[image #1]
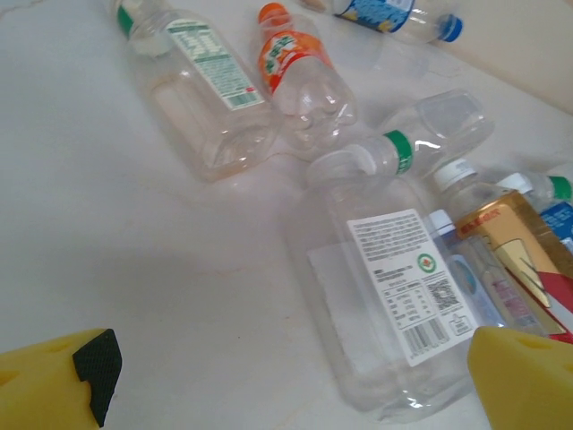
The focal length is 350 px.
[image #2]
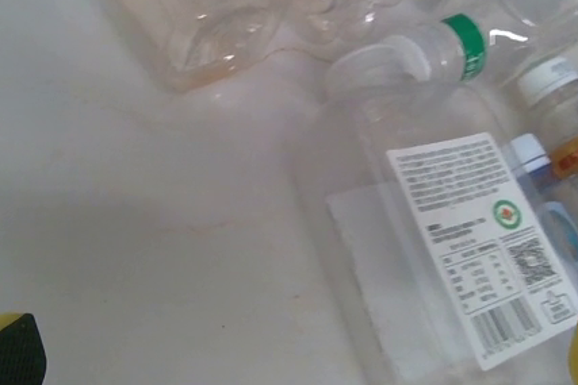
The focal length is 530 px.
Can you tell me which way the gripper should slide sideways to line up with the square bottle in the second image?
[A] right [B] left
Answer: A
